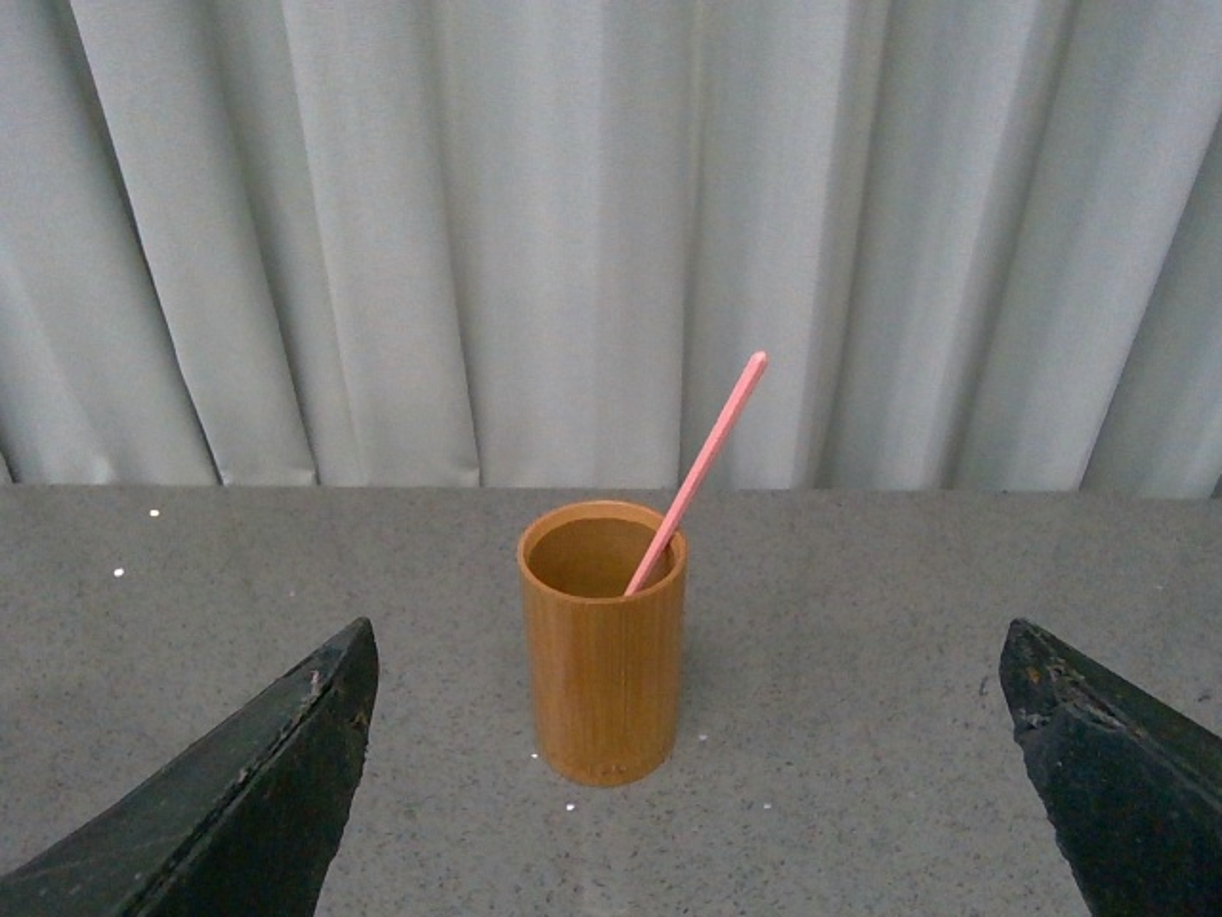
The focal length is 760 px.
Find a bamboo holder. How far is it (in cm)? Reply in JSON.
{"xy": [602, 669], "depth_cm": 35.6}
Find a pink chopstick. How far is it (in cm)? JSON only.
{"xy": [697, 469], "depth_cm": 37.1}
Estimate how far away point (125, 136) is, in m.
0.489
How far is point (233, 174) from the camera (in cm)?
53.0
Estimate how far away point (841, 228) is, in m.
0.567
